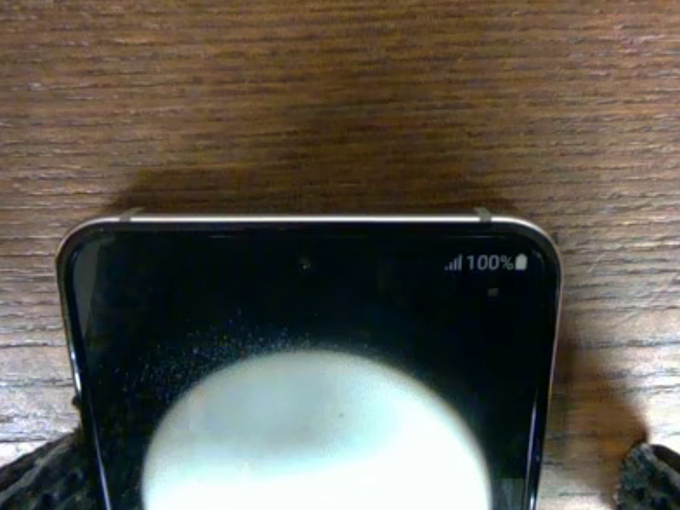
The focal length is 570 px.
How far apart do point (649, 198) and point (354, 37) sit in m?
0.049

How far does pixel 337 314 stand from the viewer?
8.0 cm

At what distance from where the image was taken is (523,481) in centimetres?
8.5

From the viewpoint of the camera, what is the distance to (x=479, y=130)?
0.081 metres

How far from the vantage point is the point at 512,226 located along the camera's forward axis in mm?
76

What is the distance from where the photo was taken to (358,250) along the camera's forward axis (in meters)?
0.078

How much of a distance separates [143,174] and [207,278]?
19 mm

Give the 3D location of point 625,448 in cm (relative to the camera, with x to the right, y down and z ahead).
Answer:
(4.9, 3.3, 9.3)

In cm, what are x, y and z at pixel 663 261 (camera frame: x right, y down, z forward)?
(5.0, 0.1, 8.4)

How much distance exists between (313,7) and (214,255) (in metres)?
0.037

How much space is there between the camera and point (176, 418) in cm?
8.5

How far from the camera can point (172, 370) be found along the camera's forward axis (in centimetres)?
8.3

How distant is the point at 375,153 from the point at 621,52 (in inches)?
1.47

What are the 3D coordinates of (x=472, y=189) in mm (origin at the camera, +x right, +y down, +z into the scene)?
(20, -10, 83)

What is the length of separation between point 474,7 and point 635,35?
0.075 feet

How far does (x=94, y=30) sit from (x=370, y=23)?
3.8cm

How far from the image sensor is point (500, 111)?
0.263 ft

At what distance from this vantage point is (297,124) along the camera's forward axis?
8.3 cm
